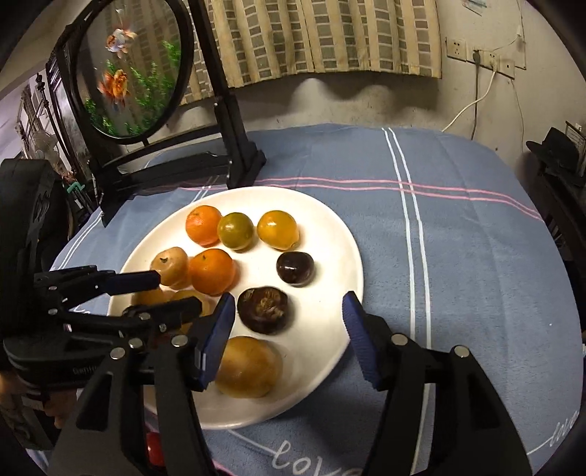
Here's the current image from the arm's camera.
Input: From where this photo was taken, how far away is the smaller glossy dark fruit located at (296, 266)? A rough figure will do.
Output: approximately 18 centimetres
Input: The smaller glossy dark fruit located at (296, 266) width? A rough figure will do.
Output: approximately 3 centimetres
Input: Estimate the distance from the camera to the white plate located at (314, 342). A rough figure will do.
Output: approximately 15 centimetres
